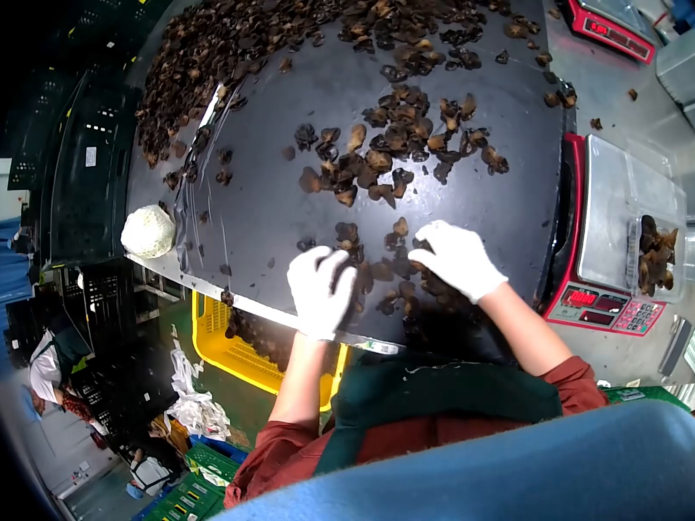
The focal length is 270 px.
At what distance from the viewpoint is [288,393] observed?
0.35 metres

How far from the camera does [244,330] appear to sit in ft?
3.26

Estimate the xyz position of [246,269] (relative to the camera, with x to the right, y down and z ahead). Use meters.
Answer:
(-0.199, 0.017, 0.500)

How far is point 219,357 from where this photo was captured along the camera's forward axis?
881 millimetres

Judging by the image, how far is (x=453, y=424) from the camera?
0.19 metres

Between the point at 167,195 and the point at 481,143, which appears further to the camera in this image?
the point at 167,195

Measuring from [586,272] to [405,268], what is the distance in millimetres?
280

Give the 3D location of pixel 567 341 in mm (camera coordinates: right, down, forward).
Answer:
(406, 152, 358)

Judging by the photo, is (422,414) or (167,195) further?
(167,195)

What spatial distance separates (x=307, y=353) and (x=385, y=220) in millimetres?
234

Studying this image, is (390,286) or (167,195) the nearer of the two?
(390,286)

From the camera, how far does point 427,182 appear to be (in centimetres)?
40.2

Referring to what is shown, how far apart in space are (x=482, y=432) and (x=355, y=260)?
0.31 meters

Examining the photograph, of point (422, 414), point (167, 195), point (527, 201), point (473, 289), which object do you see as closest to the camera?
point (422, 414)

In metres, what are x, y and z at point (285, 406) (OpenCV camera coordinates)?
(-0.097, 0.212, 0.345)

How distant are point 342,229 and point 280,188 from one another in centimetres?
14.4

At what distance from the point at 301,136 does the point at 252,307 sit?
0.33 m

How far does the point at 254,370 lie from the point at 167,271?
50.4 cm

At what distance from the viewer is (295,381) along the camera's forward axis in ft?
1.16

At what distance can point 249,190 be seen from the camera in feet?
1.58

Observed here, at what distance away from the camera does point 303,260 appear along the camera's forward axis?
372 millimetres

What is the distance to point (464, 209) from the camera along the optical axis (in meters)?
0.39

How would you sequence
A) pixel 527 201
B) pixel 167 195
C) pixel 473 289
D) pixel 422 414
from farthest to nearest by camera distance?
pixel 167 195, pixel 527 201, pixel 473 289, pixel 422 414
